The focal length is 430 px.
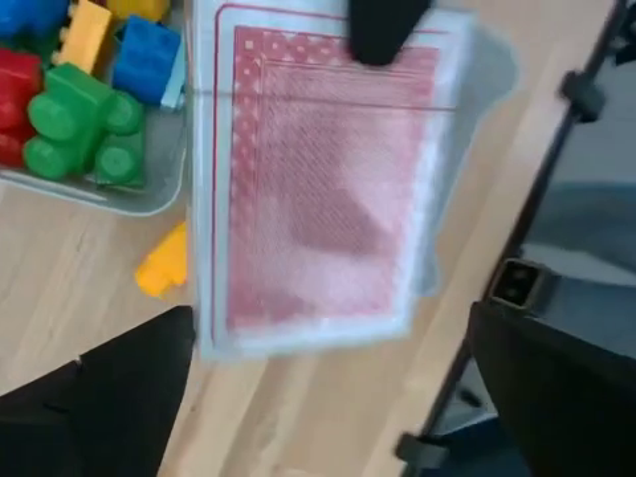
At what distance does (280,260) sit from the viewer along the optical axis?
0.102 m

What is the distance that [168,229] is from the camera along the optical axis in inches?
12.79

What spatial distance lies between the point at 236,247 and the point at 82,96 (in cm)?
19.6

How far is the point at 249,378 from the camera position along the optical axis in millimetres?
367

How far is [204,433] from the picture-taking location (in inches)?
14.21

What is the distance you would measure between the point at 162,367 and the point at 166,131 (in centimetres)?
26.0

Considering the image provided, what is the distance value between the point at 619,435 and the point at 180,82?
0.963ft

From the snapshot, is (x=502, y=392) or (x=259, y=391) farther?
(x=259, y=391)

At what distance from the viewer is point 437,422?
44.5 cm

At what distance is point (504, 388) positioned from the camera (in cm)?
9.3

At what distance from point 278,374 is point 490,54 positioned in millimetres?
313

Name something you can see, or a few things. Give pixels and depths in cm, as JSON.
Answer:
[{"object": "red-backed plastic-sleeved card", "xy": [318, 179], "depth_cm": 9.7}, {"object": "grey rectangular tray", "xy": [149, 179], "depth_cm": 30.4}]

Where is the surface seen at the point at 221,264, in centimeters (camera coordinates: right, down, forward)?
(-2.3, 0.6, 9.9)

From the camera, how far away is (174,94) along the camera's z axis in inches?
11.48

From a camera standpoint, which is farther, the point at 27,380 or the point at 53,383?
the point at 27,380

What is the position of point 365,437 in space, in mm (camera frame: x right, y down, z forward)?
(45, 194, 419)

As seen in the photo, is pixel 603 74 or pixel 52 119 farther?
pixel 603 74

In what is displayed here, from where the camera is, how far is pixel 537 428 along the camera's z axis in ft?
0.273
